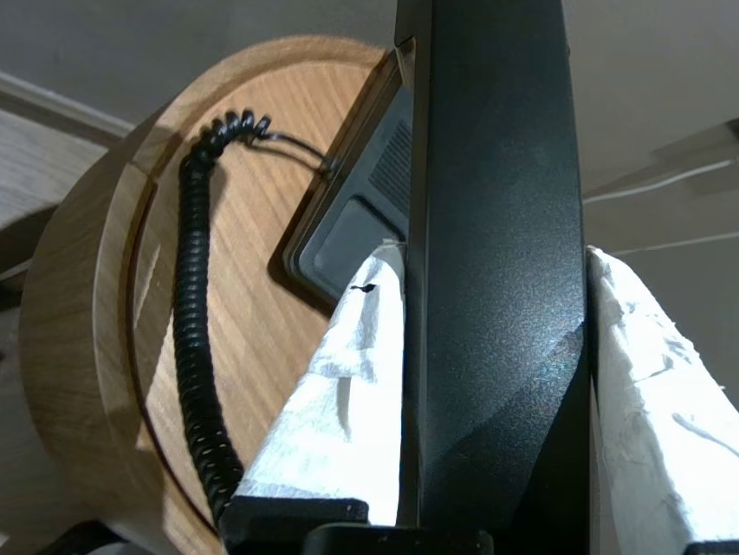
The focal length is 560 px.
What depth would a depth sensor at the camera report for the spot at pixel <451, 329>?
Around 94 mm.
How far away from the viewer does the spot at pixel <475, 277> sit?
Around 96 mm.
Compare the depth of the spot at pixel <647, 192> and the spot at pixel <558, 309>; which is closer to the camera?
The spot at pixel <558, 309>.
From where this photo was taken, how far away is the spot at pixel <368, 293>?
Around 94 mm.
What distance is there between the spot at pixel <368, 293> and the spot at pixel <566, 310>?
Around 34 mm.
What distance is the spot at pixel <229, 44> from the camera at?
Around 621 mm.
Checking: how far is the spot at pixel <566, 310> from my camera right now?
Around 94 mm.
